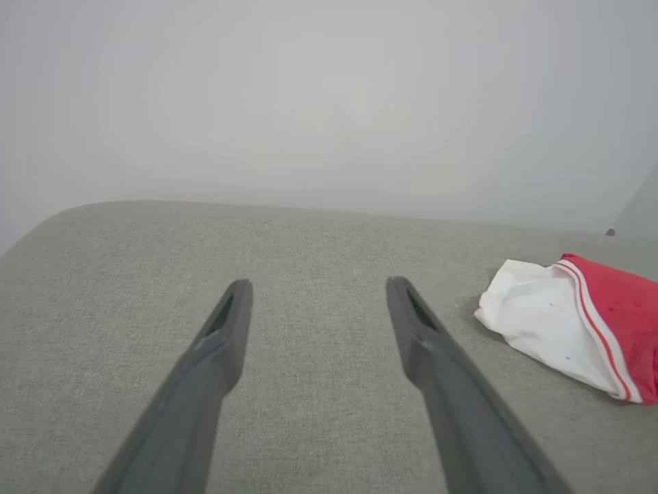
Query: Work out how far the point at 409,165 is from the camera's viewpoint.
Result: approx. 587 mm
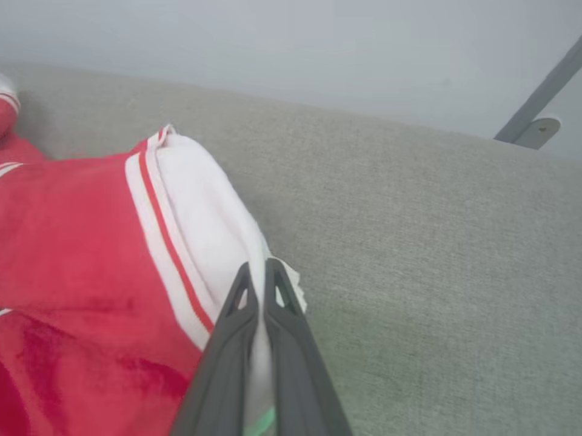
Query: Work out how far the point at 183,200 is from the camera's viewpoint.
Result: approx. 132 mm
